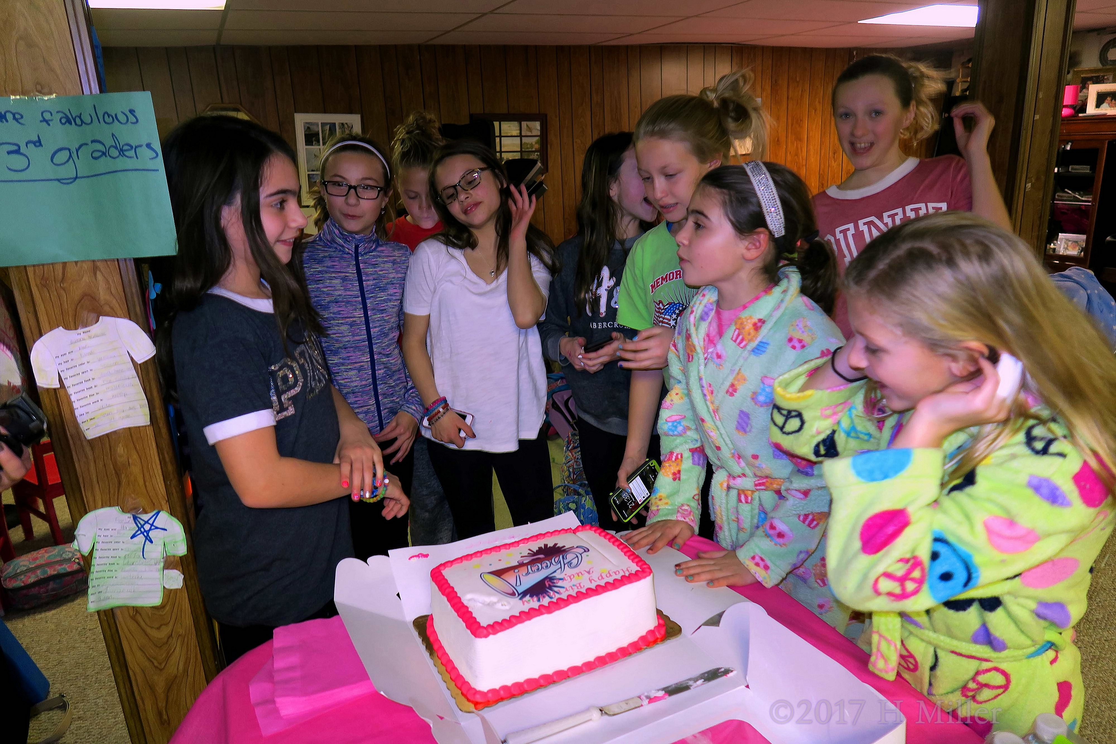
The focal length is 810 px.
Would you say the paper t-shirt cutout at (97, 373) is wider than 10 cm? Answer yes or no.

Yes

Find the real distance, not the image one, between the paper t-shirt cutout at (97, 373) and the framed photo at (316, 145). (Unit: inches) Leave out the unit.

118.3

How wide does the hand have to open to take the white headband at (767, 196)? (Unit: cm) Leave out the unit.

3.1

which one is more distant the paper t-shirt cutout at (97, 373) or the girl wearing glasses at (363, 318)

girl wearing glasses

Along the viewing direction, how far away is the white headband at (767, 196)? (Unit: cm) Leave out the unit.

130.3

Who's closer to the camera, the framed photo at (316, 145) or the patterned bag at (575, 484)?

patterned bag

